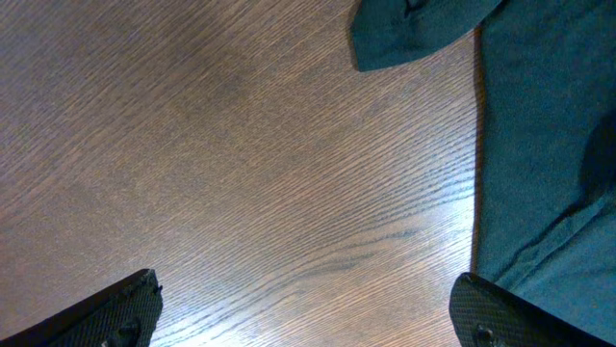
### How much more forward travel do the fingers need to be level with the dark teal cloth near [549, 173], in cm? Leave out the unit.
11.1

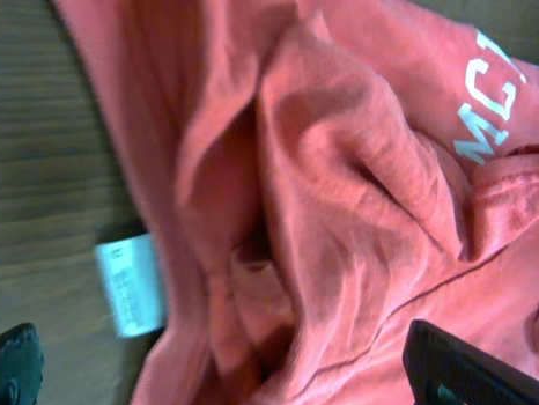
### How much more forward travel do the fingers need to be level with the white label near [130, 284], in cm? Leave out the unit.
3.4

